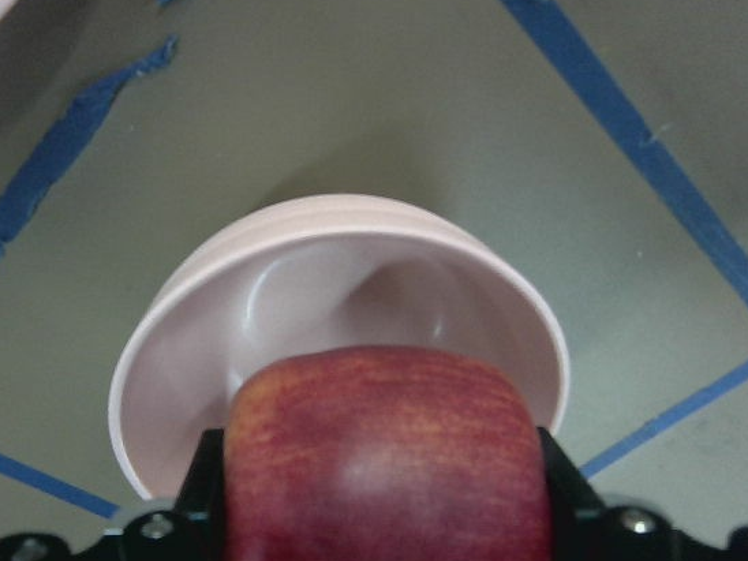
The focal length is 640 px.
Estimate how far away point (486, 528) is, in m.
0.11
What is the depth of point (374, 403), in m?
0.12
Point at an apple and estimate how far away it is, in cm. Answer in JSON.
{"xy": [388, 508], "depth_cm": 11.3}
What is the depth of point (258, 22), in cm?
16.0
